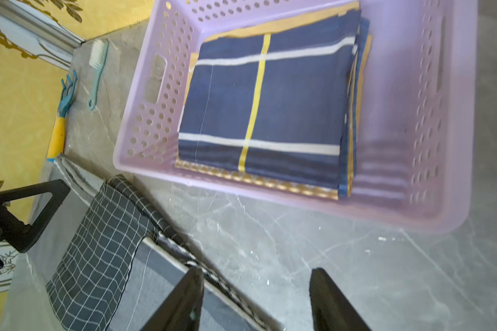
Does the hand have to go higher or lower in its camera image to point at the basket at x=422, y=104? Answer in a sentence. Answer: Nudge it up.
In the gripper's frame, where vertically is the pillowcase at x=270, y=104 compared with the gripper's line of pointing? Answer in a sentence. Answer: Shift 1.5 inches up to line up.
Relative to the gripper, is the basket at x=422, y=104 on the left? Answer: No
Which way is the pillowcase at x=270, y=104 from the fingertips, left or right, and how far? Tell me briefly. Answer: Around 0.8 inches to the right.
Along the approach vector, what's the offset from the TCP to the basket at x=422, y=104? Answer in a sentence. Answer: I'd say 5.3 inches.
